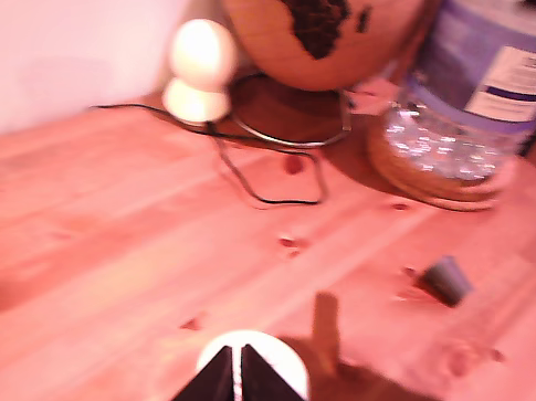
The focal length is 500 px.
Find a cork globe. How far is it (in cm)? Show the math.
Location: (316, 34)
Endpoints: (238, 35), (407, 35)
Size in pixels = 407 - 238 = 169 px
Real size ≈ 18.0 cm
Distance = focal length * real size / size in pixels = 500 * 18.0 / 169 = 53.3 cm
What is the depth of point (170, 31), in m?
0.613
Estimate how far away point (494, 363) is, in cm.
45.0
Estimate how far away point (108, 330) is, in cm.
40.7
